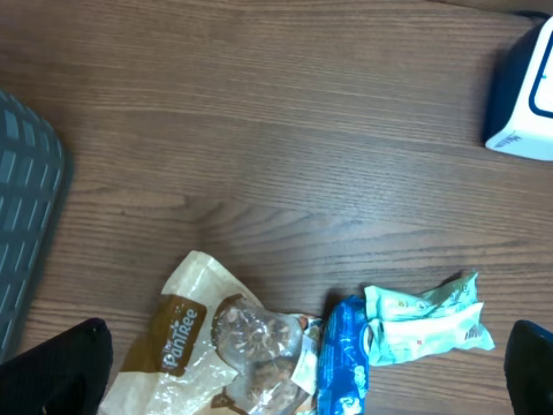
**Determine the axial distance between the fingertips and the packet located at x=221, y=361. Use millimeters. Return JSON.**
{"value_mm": 179}

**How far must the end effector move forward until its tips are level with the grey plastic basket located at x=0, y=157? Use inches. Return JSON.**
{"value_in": 7.3}

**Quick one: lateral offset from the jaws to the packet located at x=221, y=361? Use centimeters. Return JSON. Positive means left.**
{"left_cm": 7.7}

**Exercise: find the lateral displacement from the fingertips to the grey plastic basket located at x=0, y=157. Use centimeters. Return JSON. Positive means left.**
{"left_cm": 22.0}

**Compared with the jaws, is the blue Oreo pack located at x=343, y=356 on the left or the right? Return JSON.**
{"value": "right"}

